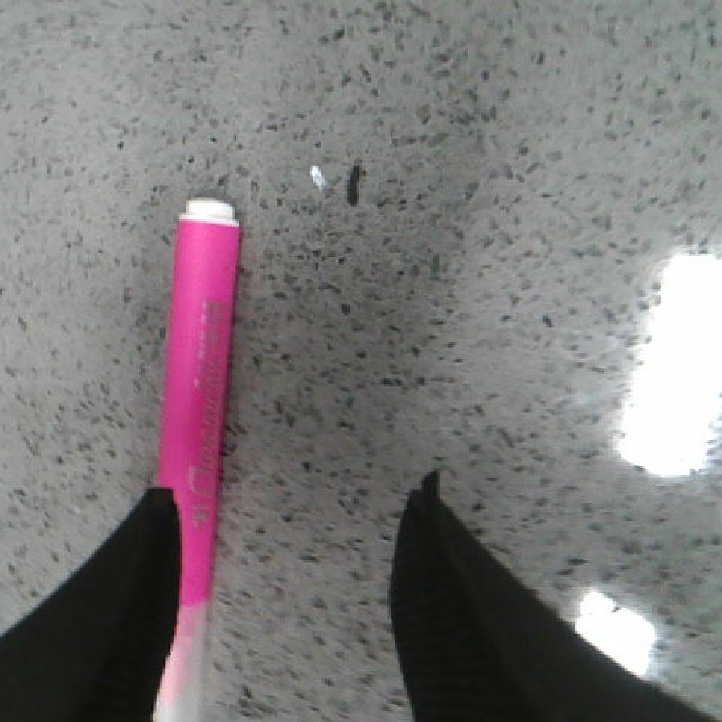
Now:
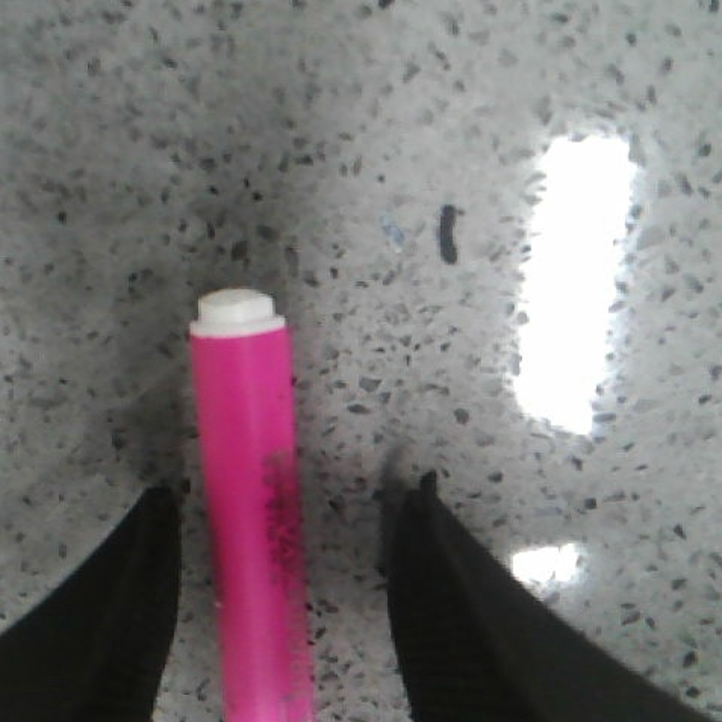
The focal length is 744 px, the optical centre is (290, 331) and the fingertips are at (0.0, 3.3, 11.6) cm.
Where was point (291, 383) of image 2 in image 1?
[238, 268]
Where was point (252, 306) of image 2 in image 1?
[219, 208]
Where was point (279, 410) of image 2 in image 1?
[221, 275]
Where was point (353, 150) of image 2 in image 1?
[303, 125]
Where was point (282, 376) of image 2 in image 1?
[230, 256]
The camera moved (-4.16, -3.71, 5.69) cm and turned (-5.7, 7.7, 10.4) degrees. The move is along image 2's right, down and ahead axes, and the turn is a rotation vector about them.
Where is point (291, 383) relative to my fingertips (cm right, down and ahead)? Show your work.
Match in image 1: (238, 268)
Lens distortion: small
Corrected for the turn = (238, 268) rotated by (5.7, -7.7, -10.4) degrees = (117, 211)
Shift in x = 117 - 291 = -174 px
Pixels from centre = 117 - 290 = -173 px
Depth = (focal length * move right - pixels from centre * move ahead) / shift = (744 * (-4.16) - (-173) * 5.69) / (-174) = (-3095.04 - (-984.37)) / (-174) = -2110.67 / (-174) = 12.1 cm
Right of the camera = (x - centre x) * depth / focal length = (291 - 290) * 12.1 / 744 = 0.0 cm
Down from the camera = (y - centre y) * depth / focal length = (383 - 331) * 12.1 / 744 = 0.8 cm
From the fingertips = (right, down, depth) - fingertips = (0.0, 0.8, 12.1) - (0.0, 3.3, 11.6) = (0.0, -2.5, 0.5) cm
Between the fingers? no
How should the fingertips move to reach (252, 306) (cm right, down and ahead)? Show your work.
Match in image 1: (219, 208)
Lens distortion: small
Corrected for the turn = (219, 208) rotated by (5.7, -7.7, -10.4) degrees = (85, 152)
Shift in x = 85 - 252 = -167 px
Pixels from centre = 85 - 290 = -205 px
Depth = (focal length * move right - pixels from centre * move ahead) / shift = (744 * (-4.16) - (-205) * 5.69) / (-167) = (-3095.04 - (-1166.45)) / (-167) = -1928.59 / (-167) = 11.5 cm
Right of the camera = (x - centre x) * depth / focal length = (252 - 290) * 11.5 / 744 = -0.6 cm
Down from the camera = (y - centre y) * depth / focal length = (306 - 331) * 11.5 / 744 = -0.4 cm
From the fingertips = (right, down, depth) - fingertips = (-0.6, -0.4, 11.5) - (0.0, 3.3, 11.6) = (-0.6, -3.7, -0.1) cm
Between the fingers? no
